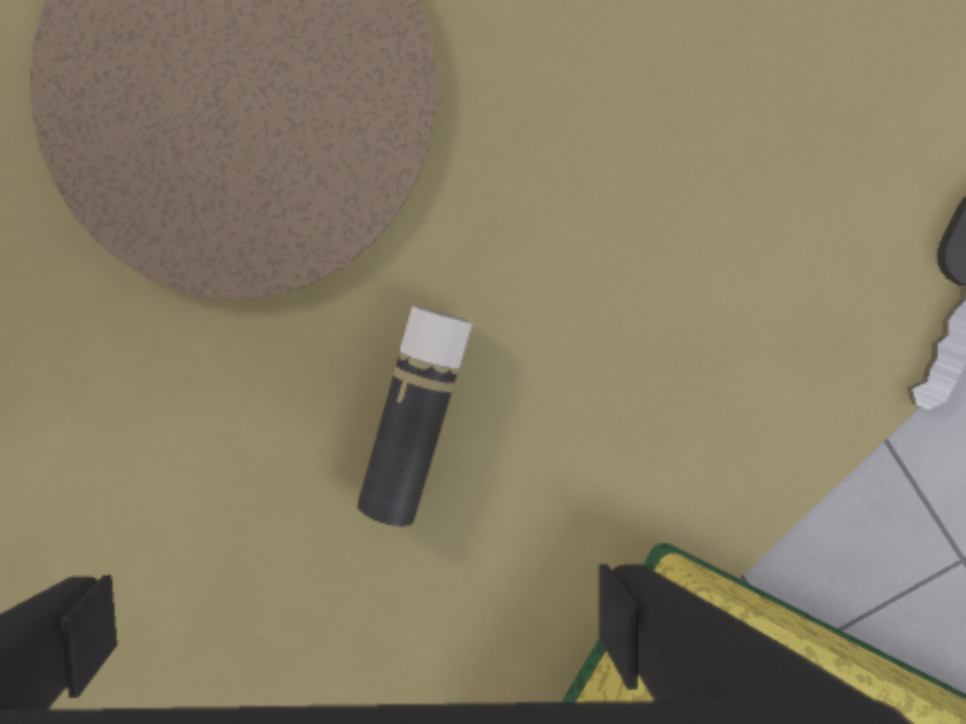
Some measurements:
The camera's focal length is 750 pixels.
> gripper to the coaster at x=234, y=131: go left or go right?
left
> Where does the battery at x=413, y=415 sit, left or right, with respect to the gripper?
right
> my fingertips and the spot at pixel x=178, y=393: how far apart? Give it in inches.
~3.1 in
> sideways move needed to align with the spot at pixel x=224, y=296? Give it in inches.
left 1.3 in
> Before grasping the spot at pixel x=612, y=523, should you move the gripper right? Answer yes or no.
yes
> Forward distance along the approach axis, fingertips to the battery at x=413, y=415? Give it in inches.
~1.6 in
